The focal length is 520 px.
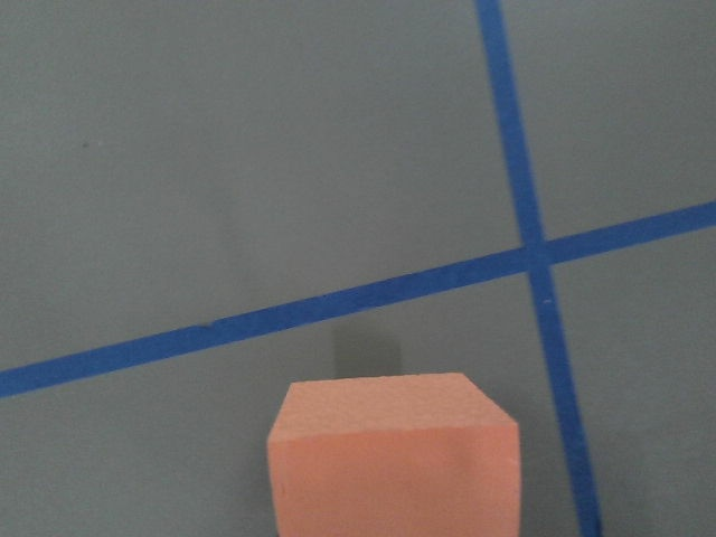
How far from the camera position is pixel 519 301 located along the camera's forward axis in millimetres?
221

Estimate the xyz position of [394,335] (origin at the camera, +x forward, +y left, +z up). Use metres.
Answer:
(0.218, -0.015, -0.027)

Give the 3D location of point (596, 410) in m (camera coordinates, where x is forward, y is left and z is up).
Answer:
(0.223, -0.103, -0.060)

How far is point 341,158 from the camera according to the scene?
0.216m

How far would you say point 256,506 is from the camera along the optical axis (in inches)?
8.45

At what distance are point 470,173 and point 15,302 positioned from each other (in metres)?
0.193

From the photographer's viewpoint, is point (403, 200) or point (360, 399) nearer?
point (360, 399)

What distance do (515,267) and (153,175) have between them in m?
0.155

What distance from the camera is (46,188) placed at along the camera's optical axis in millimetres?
209

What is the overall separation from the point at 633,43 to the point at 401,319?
6.14 inches

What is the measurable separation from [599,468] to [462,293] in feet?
0.315

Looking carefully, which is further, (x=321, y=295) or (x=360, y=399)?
(x=321, y=295)

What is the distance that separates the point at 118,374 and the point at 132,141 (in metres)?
0.095

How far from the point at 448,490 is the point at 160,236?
0.149 m

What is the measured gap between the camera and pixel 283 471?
0.421 feet

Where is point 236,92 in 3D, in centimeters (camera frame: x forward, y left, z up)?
(21.3, 5.0, 7.3)

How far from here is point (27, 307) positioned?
20.9 centimetres

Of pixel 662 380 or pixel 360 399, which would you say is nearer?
pixel 360 399

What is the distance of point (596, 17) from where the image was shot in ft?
0.729

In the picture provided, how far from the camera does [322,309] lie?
0.216m

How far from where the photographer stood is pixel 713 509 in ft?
0.742
